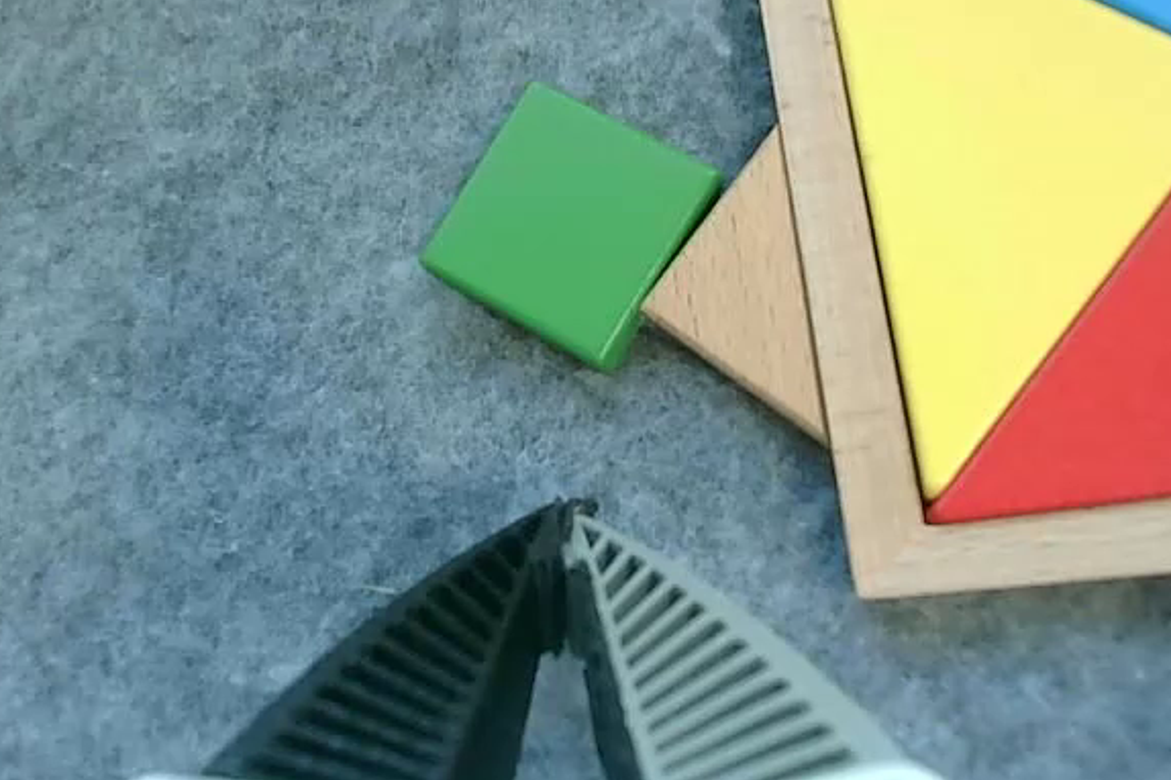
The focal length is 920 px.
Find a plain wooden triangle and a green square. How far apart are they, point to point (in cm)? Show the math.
Plain wooden triangle: pixel (747, 290), depth ≈ 13.8 cm
Green square: pixel (574, 225), depth ≈ 14.5 cm
Offset in the image plane ≈ 2.8 cm
Depth offset = 14.5 - 13.8 = 0.7 cm
Distance = √(offset in the image plane² + depth offset²) = √(2.8² + 0.7²) = 2.9 cm
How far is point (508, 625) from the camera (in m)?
0.108
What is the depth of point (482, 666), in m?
0.100
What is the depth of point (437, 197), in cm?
16.4
